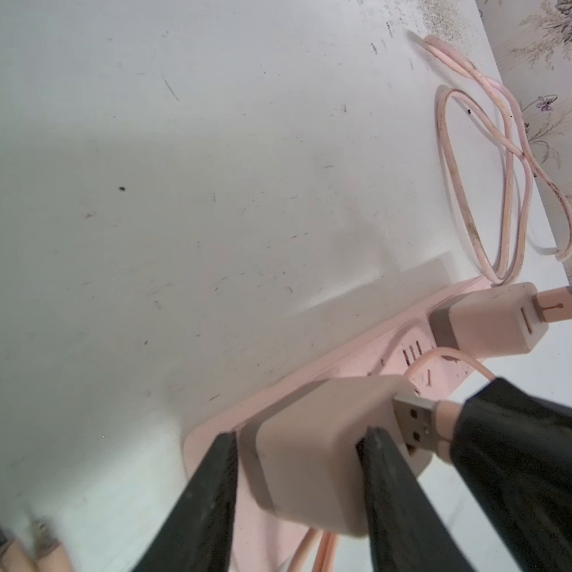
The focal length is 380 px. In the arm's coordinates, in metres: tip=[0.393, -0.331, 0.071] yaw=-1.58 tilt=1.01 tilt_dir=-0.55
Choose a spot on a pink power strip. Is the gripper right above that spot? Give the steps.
Pink power strip: pixel (381, 351)
Spot straight below the gripper: (296, 448)
Error right in the picture ≈ 0.079 m
Error up in the picture ≈ 0.028 m
Picture right, in the arm's axes = (cos(yaw), sin(yaw)) = (cos(-1.58), sin(-1.58)) = (-0.009, -1.000)
Picture up, in the arm's axes = (-sin(yaw), cos(yaw)) = (1.000, -0.009)
Move = error right * picture right + error up * picture up = 0.079 * (-0.009, -1.000) + 0.028 * (1.000, -0.009) = (0.027, -0.079) m
Target = tip + move = (0.393, -0.331) + (0.027, -0.079) = (0.420, -0.410) m
Distance to move = sqrt(0.027^2 + (-0.079)^2) = 0.083 m
Lined up (within 0.02 m)? 0.083 >= 0.02, so no
